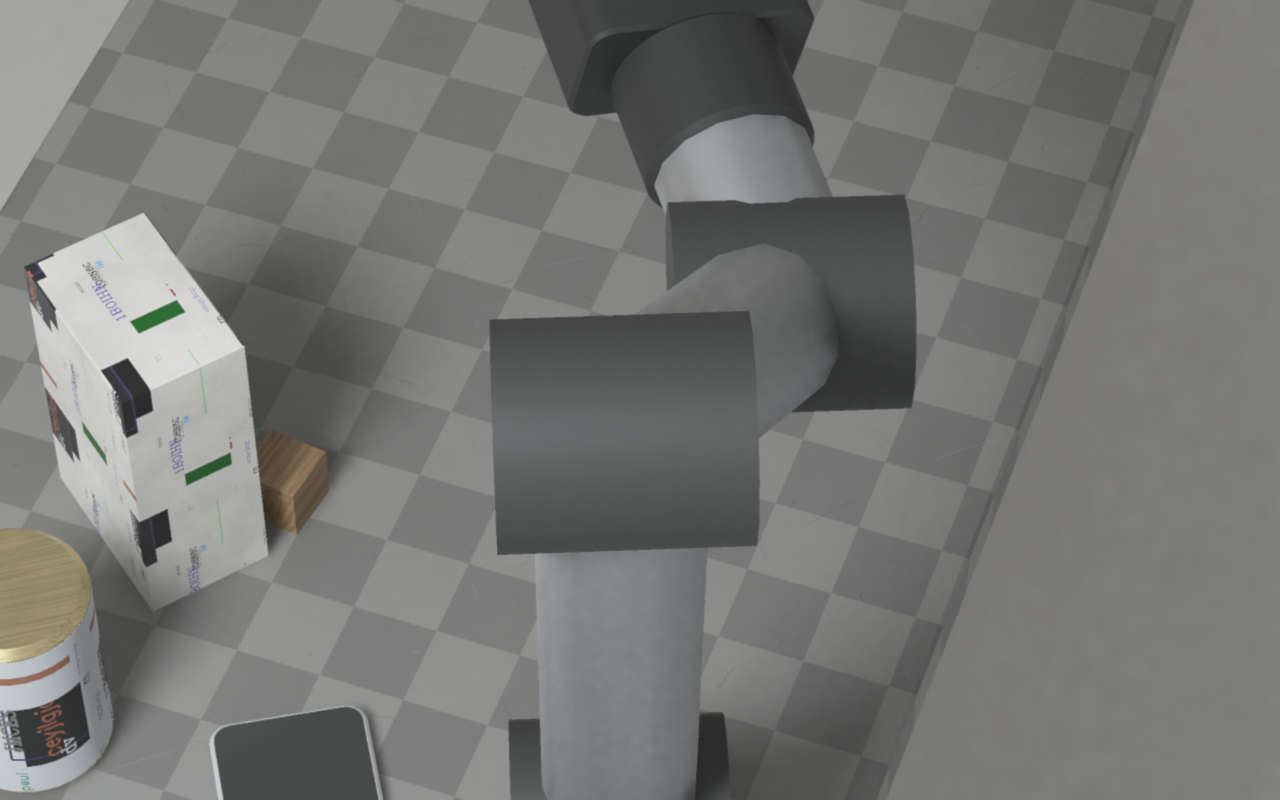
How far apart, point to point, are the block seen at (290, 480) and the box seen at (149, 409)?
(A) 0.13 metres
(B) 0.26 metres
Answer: A
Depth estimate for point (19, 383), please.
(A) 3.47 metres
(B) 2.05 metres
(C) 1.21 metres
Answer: B
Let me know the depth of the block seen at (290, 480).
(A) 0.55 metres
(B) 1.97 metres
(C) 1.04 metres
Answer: B
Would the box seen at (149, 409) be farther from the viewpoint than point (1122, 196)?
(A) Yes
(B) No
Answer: B
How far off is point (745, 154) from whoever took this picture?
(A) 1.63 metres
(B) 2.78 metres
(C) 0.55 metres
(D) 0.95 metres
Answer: A
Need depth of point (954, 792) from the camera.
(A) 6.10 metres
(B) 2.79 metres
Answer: B
